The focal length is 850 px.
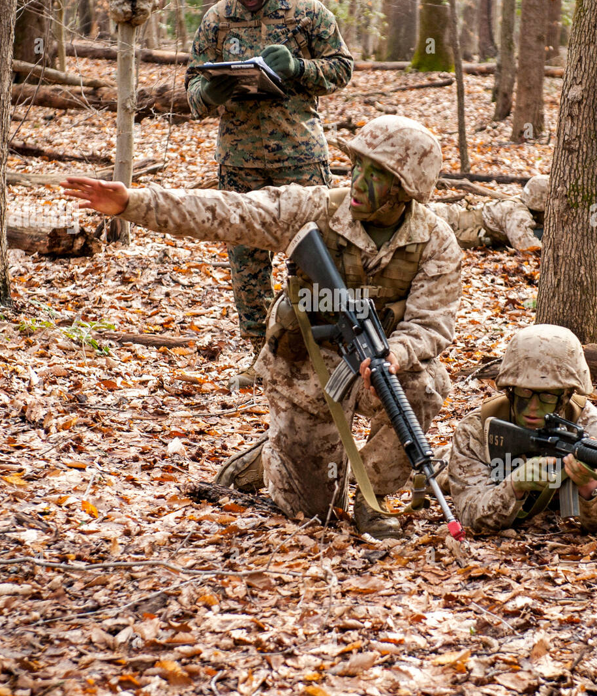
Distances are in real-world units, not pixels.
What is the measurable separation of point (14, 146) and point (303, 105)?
7474 millimetres

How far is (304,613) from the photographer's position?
3.35 m

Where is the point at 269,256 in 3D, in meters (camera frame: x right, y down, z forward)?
(-0.21, -0.64, 5.98)

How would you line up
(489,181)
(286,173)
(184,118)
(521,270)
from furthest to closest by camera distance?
(184,118)
(489,181)
(521,270)
(286,173)

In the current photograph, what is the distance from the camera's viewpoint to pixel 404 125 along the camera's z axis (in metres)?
3.97

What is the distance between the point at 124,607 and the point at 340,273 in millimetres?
1801

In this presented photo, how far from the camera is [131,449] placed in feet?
16.8

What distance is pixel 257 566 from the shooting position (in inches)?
148

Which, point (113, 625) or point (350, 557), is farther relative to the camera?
point (350, 557)

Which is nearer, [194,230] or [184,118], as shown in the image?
[194,230]

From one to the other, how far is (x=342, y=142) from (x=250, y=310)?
5243 millimetres

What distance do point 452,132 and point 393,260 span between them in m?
11.6

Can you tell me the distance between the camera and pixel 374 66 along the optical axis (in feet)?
65.0

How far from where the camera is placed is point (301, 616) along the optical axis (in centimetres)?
332

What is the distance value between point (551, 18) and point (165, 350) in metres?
17.9

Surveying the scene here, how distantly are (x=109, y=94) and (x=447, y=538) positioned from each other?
1193 cm

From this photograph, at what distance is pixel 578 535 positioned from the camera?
4.08m

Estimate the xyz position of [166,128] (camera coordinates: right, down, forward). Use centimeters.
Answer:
(-210, -348, 1354)

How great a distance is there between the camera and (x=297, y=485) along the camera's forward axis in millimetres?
4393

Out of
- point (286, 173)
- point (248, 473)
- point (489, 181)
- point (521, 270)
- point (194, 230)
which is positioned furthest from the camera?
point (489, 181)

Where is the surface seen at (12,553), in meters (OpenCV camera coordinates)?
(-1.21, 0.87, 3.67)

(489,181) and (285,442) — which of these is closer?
(285,442)

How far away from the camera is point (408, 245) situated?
13.6 feet
